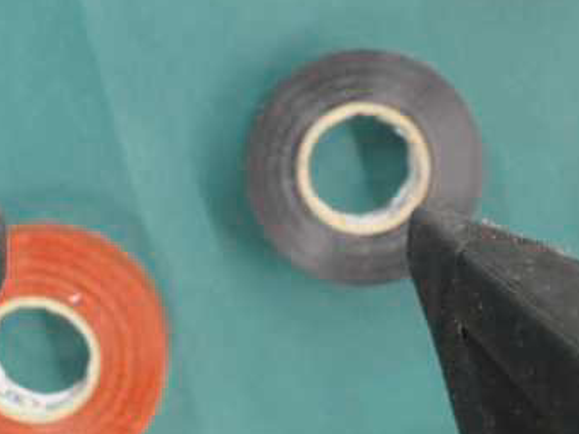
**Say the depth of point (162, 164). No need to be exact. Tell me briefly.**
The camera is separated from point (162, 164) by 32 cm.

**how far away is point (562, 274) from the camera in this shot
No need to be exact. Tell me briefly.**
Measured from the camera, point (562, 274) is 13 cm away.

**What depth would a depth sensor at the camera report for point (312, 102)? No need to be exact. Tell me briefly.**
Along the camera's viewing axis, point (312, 102) is 31 cm out.

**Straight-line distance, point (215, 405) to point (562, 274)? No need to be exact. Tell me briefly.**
Taking depth into account, point (215, 405) and point (562, 274) are 22 cm apart.

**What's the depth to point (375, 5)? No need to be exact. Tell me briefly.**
The estimated depth of point (375, 5) from the camera is 32 cm.

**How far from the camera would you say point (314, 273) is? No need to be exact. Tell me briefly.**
Point (314, 273) has a depth from the camera of 31 cm.

